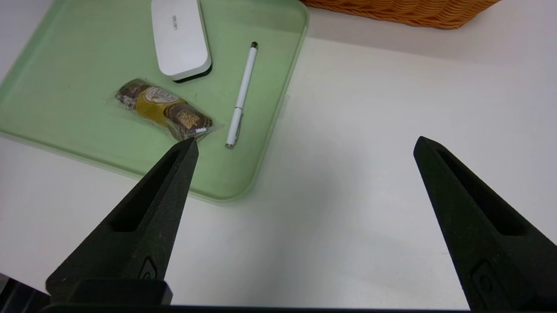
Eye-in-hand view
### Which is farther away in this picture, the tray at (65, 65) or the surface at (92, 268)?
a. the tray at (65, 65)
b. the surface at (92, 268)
a

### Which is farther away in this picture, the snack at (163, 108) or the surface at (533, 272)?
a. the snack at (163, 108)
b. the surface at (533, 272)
a

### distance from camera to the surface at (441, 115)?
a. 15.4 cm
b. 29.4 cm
b

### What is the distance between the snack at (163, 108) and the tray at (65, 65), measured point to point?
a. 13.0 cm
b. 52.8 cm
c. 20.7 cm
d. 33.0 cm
c

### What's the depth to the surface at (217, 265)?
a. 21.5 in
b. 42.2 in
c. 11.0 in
c

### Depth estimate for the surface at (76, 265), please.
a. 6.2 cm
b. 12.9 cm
a

